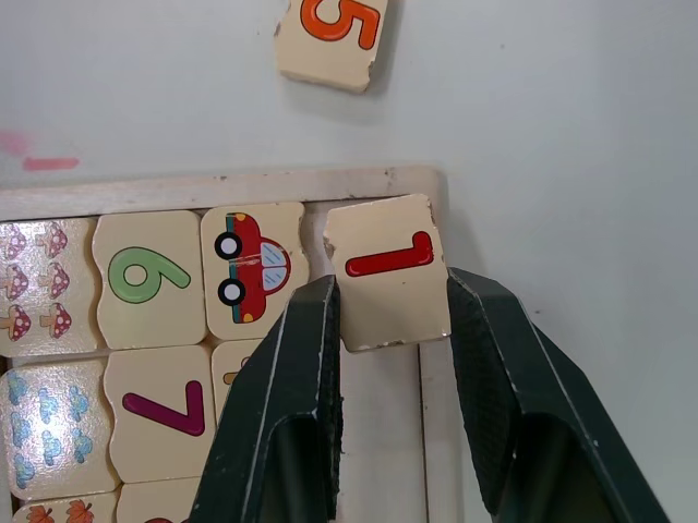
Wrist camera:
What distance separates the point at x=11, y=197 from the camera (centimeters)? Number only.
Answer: 11.2
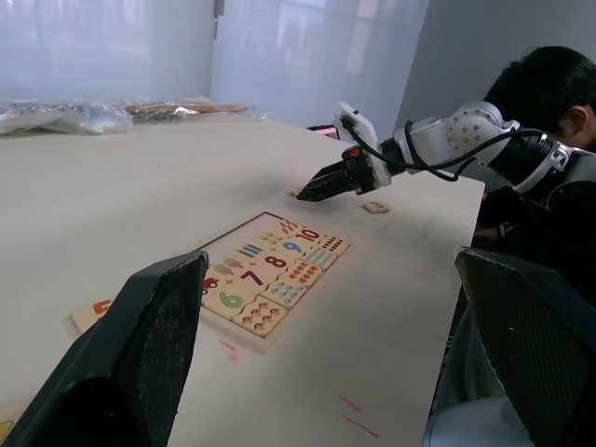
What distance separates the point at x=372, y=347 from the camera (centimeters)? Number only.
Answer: 27.1
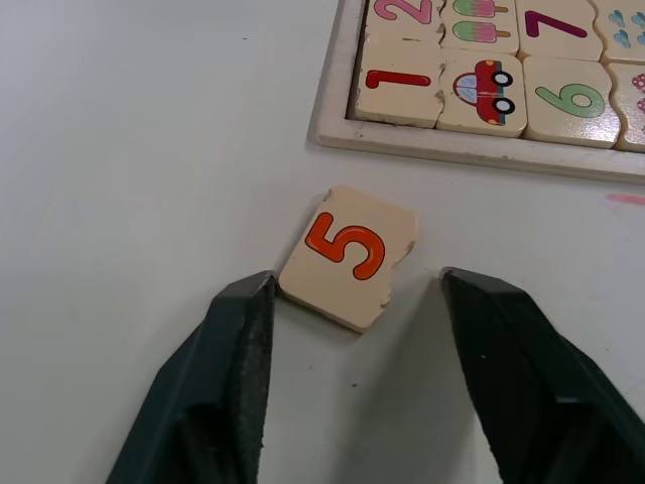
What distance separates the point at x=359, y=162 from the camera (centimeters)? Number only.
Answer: 12.1
